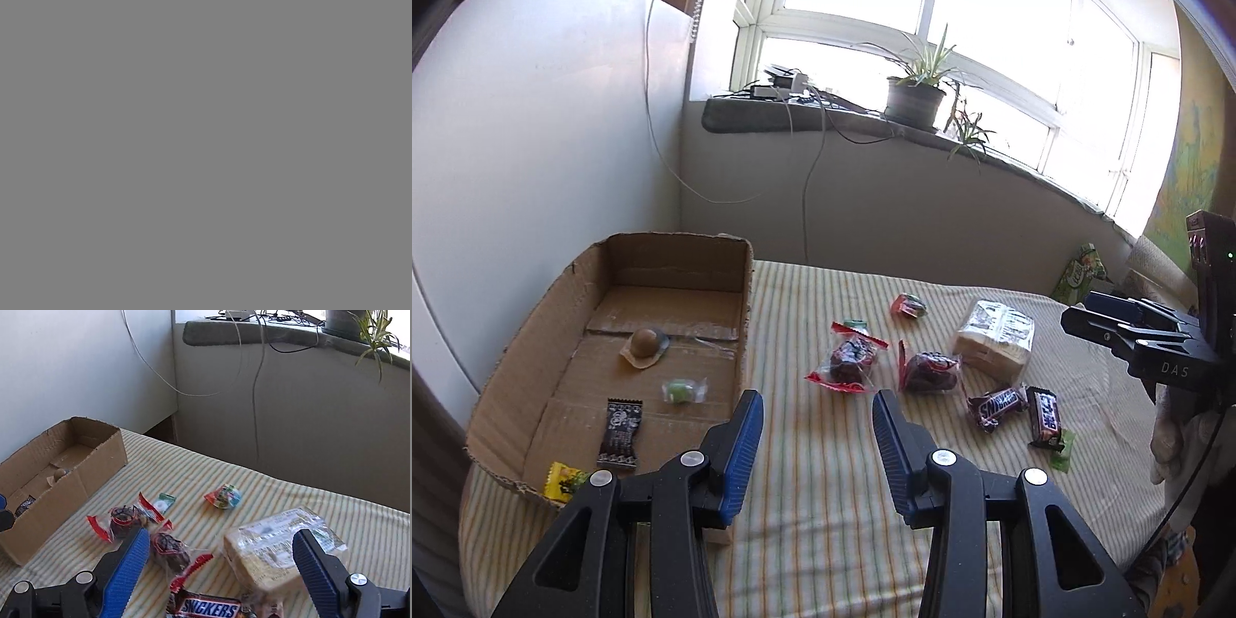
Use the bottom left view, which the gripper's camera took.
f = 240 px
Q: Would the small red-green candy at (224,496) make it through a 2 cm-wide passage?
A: no
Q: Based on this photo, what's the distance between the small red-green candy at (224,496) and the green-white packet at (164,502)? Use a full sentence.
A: The distance of the small red-green candy at (224,496) from the green-white packet at (164,502) is about 8.0 cm.
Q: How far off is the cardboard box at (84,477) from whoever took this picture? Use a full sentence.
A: The cardboard box at (84,477) is at a depth of 28.8 cm.
